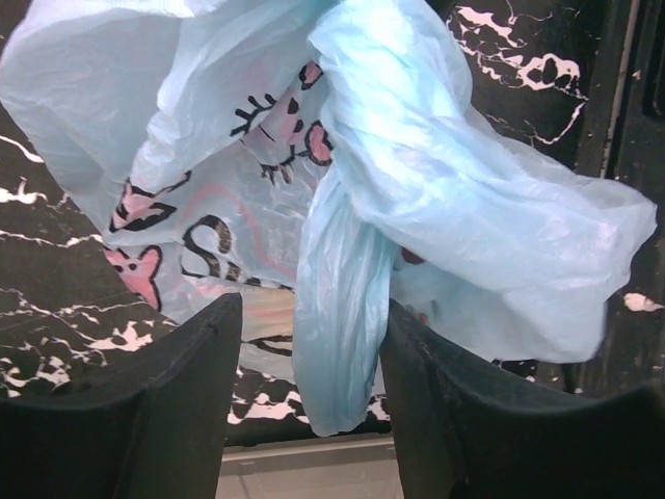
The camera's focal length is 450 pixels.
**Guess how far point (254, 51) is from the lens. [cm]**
I'd estimate 13.7 cm.

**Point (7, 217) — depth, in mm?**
269 mm from the camera.

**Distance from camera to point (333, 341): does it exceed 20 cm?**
Nope

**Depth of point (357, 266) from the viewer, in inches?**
Around 4.7 in.

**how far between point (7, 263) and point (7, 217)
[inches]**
Best guess: 1.1 in.

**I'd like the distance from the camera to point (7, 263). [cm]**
That's 27.0 cm.

